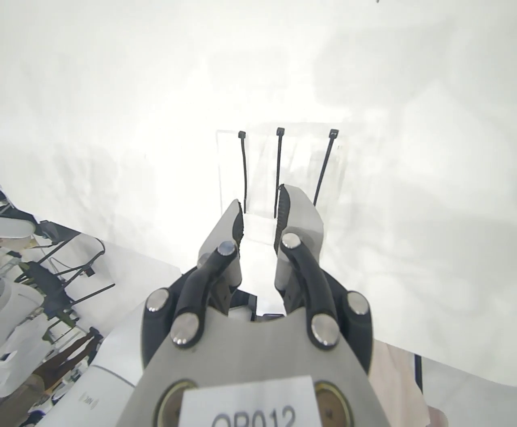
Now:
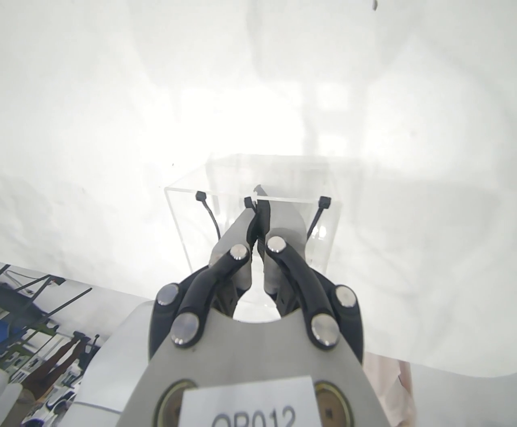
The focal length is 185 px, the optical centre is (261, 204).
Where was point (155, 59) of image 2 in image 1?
[221, 47]
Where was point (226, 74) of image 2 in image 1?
[270, 55]
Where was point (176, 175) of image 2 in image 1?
[220, 139]
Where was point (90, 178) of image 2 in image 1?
[153, 145]
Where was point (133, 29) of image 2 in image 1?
[210, 28]
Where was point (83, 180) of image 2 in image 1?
[148, 146]
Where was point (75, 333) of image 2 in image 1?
[91, 328]
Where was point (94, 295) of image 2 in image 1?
[115, 292]
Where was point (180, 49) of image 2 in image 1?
[239, 40]
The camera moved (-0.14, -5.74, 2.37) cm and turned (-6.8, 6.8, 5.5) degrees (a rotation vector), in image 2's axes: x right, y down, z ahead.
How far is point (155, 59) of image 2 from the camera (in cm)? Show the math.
Same point in image 1: (221, 47)
Lens distortion: small
Corrected for the turn = (221, 47) rotated by (6.8, -6.8, -5.5) degrees = (172, 3)
Disparity in y = 3 - 59 = -56 px
Pixels from centre = 3 - 204 = -201 px
Depth = (focal length · move down - pixels from centre · move ahead) / disparity = (185 · (-5.74) - (-201) · 2.37) / (-56) = (-1061.9 - (-476.37)) / (-56) = -585.53 / (-56) = 10.5 cm
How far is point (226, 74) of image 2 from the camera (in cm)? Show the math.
Same point in image 1: (270, 55)
Lens distortion: small
Corrected for the turn = (270, 55) rotated by (6.8, -6.8, -5.5) degrees = (231, 15)
Disparity in y = 15 - 74 = -59 px
Pixels from centre = 15 - 204 = -189 px
Depth = (focal length · move down - pixels from centre · move ahead) / disparity = (185 · (-5.74) - (-189) · 2.37) / (-59) = (-1061.9 - (-447.93)) / (-59) = -613.97 / (-59) = 10.4 cm
